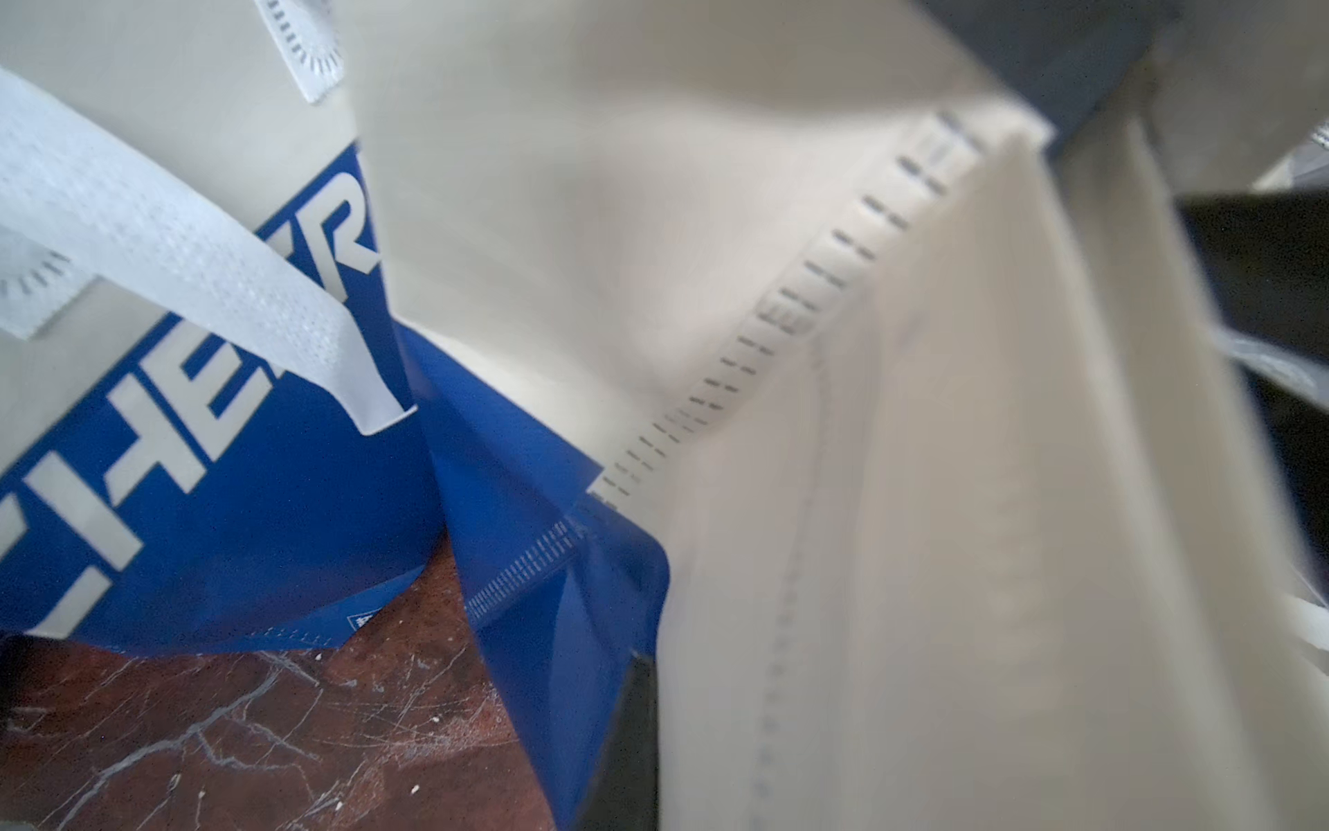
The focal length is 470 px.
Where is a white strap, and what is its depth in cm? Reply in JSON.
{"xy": [113, 237], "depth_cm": 8.1}
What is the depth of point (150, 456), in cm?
11.1
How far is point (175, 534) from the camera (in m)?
0.119
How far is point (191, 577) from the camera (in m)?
0.126
